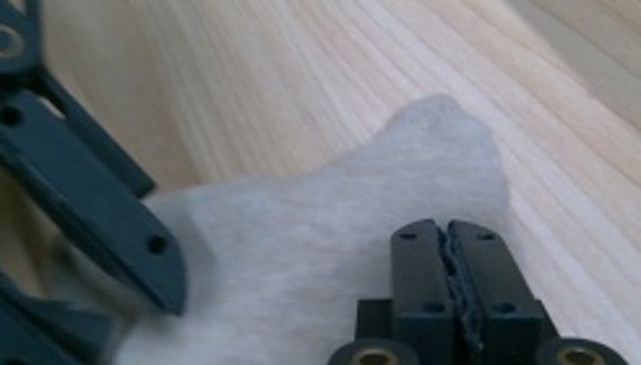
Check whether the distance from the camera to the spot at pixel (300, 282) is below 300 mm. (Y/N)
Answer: Y
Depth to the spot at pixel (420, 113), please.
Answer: approximately 14.1 cm
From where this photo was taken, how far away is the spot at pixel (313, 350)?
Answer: approximately 9.6 cm
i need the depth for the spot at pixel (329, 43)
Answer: approximately 16.6 cm
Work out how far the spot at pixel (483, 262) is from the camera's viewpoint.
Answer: approximately 8.3 cm
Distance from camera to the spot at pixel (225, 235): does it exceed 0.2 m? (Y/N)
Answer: N
